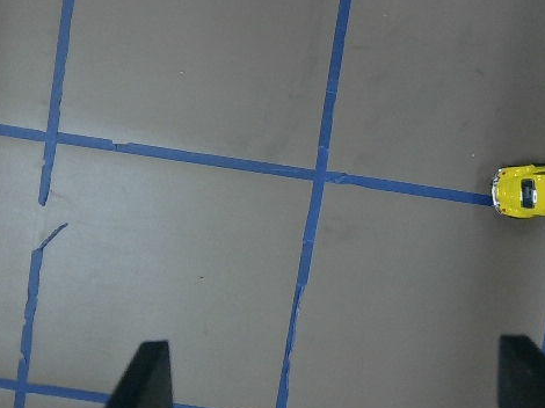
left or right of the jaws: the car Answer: That's right.
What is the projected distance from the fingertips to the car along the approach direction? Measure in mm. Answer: 309 millimeters in the pointing direction.
